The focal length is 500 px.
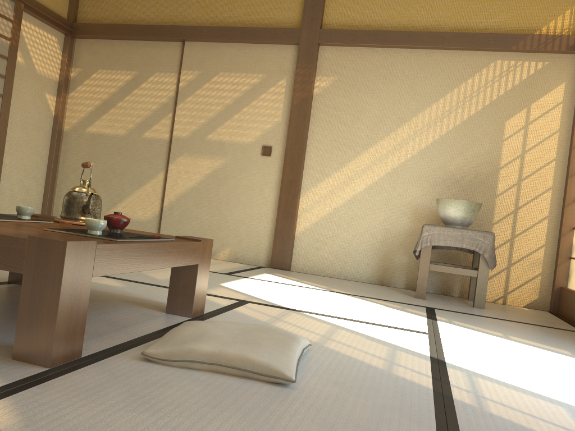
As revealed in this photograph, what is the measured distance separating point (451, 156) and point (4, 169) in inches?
172

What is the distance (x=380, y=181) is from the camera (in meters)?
4.68

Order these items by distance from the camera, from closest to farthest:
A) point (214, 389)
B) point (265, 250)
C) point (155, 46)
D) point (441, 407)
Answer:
point (214, 389), point (441, 407), point (265, 250), point (155, 46)

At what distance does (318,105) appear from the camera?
4.86 m

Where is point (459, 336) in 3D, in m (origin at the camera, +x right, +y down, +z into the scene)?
(0.88, 0.62, 2.56)

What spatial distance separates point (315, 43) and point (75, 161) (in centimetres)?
296

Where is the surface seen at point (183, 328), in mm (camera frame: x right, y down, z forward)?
(-350, 378, 1673)

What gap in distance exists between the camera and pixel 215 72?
203 inches

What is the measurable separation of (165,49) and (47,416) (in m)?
4.89

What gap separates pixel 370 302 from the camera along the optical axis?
3394mm

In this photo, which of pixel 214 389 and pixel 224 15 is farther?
pixel 224 15

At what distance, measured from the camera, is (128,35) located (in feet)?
17.6

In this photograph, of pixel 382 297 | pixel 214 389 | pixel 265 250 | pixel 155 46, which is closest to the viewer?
pixel 214 389

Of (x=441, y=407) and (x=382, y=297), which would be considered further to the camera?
(x=382, y=297)

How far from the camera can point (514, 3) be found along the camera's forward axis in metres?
4.44

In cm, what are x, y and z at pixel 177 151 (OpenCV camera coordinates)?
(-116, -67, 524)

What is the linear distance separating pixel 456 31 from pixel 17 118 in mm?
4393

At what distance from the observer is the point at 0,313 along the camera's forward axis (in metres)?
1.86

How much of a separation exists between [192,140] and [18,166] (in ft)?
5.97

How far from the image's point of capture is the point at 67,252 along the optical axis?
136 centimetres

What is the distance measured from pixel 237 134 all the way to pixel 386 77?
1.57 metres

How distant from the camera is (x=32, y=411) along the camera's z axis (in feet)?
3.55

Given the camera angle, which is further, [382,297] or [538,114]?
[538,114]
